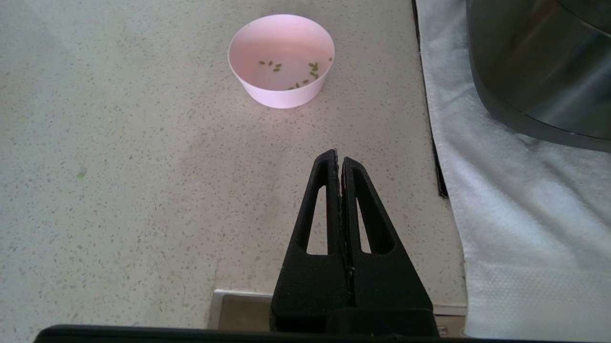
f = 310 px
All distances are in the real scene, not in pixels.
Operator: Now find how far point (174, 67) is from point (423, 323).
Robot: 421 mm
Operator: 200 mm — is point (499, 125) closer than that to the camera? (yes/no)
Robot: no
Operator: Estimate the camera's range to point (26, 217).
Robot: 313 mm
Operator: What's the z-distance of point (423, 323) from the camera?
Robot: 68 mm
Operator: Find the distance between point (26, 217) and point (40, 285).
Robot: 75 mm
Operator: From the camera, how far is point (174, 67)?
Robot: 400 mm
Operator: Say which is more distant from the camera: point (437, 59) or point (531, 210).
Robot: point (437, 59)
Operator: Distance of point (40, 285) from the lens?
Robot: 285 mm
